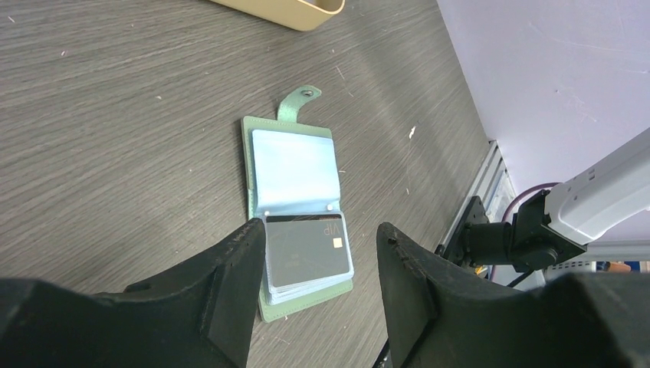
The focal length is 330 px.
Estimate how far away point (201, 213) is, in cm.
23.0
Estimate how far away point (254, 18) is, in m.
0.293
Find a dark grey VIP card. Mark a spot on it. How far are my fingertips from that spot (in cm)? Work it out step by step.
Where the fingertips would meet: at (319, 225), depth ≈ 14.9 cm
Dark grey VIP card: at (307, 249), depth ≈ 27.5 cm
Ahead = object depth − fingertip depth = 27.5 − 14.9 = 12.6 cm
Right of the fingertips ≈ -1.2 cm
Down from the fingertips ≈ 3.5 cm
Straight-line distance = √(ahead² + right² + down²) = √(12.6² + (-1.2)² + 3.5²) = 13.1 cm
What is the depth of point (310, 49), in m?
0.339
